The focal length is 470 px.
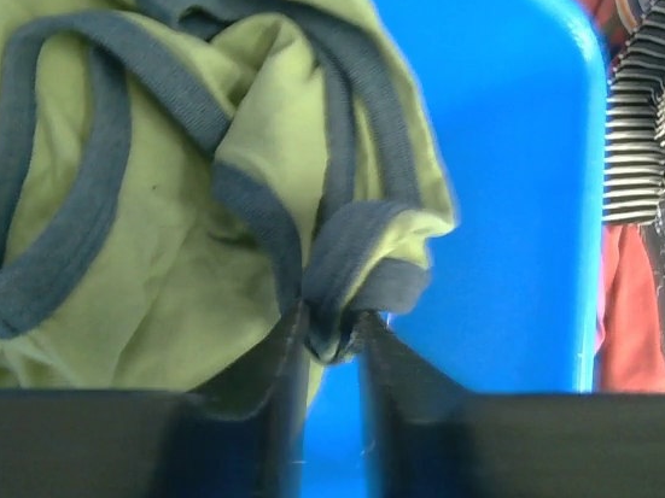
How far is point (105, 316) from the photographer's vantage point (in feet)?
0.477

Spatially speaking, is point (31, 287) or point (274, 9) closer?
point (31, 287)

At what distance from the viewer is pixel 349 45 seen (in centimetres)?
20.3

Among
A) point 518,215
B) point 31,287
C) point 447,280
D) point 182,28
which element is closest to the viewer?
point 31,287

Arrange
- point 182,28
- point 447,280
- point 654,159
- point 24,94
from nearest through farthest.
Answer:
point 24,94 → point 182,28 → point 447,280 → point 654,159

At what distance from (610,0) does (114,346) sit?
443 mm

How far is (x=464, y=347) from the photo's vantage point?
272mm

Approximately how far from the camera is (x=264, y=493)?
6.3 centimetres

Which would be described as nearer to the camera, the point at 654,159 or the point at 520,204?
the point at 520,204

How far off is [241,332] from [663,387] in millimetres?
395

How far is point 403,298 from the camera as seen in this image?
15.0cm

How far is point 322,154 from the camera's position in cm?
20.3

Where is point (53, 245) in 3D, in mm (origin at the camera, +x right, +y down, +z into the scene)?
(-82, -1, 139)

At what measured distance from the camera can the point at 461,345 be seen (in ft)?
0.898

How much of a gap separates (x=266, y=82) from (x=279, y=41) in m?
0.021

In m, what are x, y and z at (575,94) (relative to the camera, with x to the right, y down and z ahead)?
(0.134, -0.086, 0.256)

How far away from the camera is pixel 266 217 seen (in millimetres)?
183

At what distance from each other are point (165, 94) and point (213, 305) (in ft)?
0.273

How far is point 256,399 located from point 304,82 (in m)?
0.158

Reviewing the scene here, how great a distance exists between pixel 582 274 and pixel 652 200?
0.230 metres

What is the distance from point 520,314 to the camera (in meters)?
0.251

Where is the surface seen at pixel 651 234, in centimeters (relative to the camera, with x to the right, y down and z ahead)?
(38.0, -1.7, 54.9)
